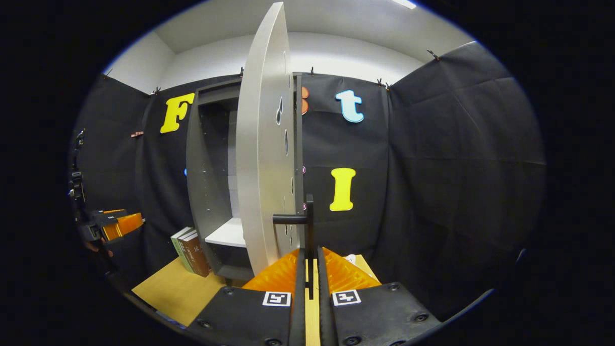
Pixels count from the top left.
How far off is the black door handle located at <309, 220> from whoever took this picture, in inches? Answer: About 4.6 in
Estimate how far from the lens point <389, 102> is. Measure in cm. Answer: About 98.3 cm
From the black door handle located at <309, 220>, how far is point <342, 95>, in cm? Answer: About 106.1 cm
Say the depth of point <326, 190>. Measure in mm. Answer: About 1005 mm
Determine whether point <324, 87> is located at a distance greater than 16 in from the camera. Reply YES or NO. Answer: YES
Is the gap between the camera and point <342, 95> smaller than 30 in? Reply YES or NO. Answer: NO
